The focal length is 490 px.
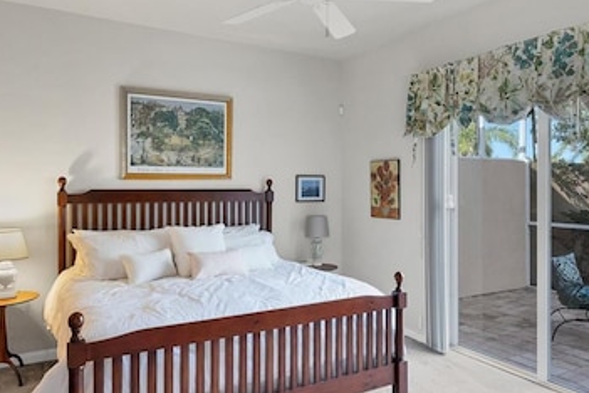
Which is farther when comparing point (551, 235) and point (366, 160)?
point (366, 160)

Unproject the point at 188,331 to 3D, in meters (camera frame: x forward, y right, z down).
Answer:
(2.59, -0.54, 0.69)

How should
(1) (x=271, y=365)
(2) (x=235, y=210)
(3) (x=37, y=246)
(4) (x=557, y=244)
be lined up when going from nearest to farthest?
(1) (x=271, y=365) < (4) (x=557, y=244) < (3) (x=37, y=246) < (2) (x=235, y=210)

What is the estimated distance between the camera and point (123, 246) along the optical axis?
395 cm

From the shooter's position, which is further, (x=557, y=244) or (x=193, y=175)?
(x=193, y=175)

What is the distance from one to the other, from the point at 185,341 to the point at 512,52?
9.63ft

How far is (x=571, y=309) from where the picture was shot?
11.5 ft

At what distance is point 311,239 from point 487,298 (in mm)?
1900

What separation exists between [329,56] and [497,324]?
3259mm

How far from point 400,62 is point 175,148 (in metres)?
2.33

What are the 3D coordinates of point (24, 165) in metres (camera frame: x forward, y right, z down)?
(4.08, -2.19, -0.26)

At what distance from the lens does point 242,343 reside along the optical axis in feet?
9.04

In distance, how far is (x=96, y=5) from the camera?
402 centimetres

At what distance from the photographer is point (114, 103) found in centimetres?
443

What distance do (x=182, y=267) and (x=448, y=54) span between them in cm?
285

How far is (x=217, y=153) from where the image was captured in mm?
4897

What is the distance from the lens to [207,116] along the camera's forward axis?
4.83m

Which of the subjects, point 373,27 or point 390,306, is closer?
point 390,306

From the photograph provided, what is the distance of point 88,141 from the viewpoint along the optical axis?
4335 millimetres

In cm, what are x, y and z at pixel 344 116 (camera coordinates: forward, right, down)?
(561, 58, -92)

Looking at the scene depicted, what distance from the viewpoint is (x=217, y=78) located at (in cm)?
492

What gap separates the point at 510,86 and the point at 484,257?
155 centimetres

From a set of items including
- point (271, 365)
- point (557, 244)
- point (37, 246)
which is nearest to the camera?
point (271, 365)
